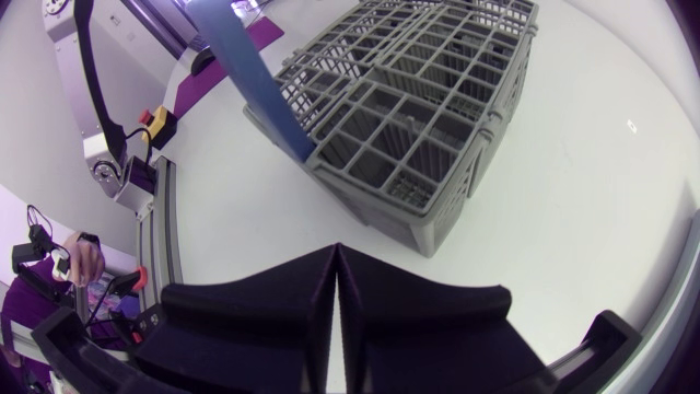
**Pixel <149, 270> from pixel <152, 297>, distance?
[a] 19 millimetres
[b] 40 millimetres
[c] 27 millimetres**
b

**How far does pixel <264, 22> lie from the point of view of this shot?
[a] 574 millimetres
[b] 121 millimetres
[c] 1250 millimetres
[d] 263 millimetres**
a

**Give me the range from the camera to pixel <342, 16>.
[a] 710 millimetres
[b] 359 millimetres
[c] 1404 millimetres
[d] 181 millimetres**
d

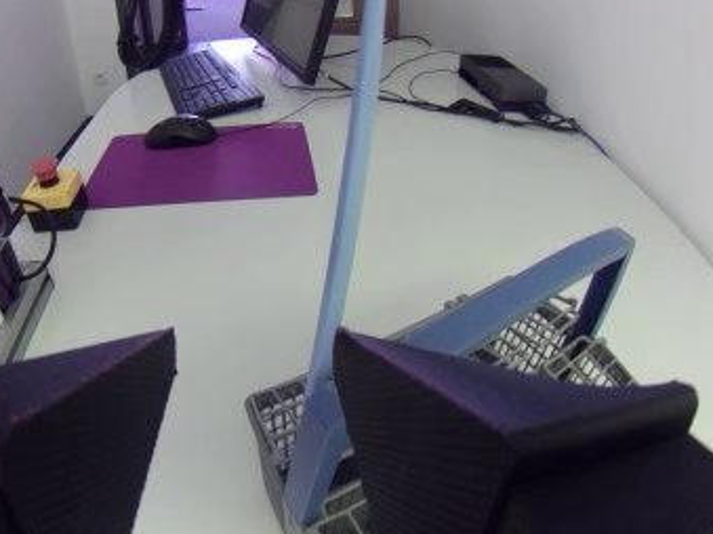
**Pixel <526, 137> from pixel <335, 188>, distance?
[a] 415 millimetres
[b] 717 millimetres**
a

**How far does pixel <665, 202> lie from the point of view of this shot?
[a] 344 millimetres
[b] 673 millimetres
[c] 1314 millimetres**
b

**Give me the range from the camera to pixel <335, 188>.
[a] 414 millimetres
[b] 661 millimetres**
b

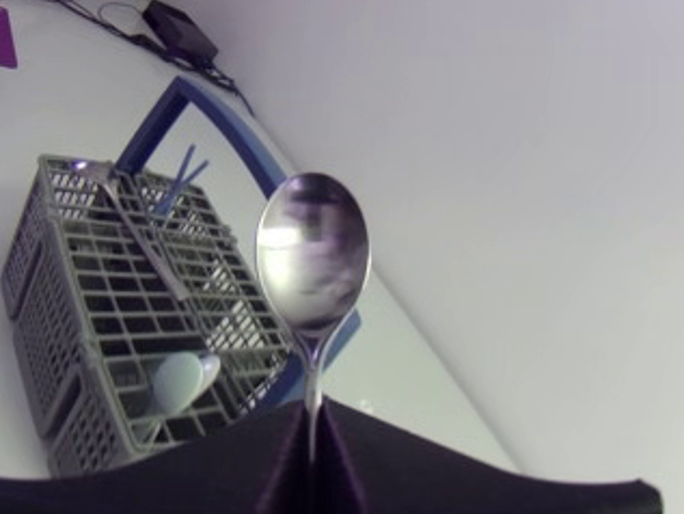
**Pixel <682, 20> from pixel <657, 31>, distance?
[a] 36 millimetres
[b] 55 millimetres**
b

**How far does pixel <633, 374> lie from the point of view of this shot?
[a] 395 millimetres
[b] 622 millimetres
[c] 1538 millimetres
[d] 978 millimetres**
b

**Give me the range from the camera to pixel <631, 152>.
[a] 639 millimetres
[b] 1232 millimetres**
a

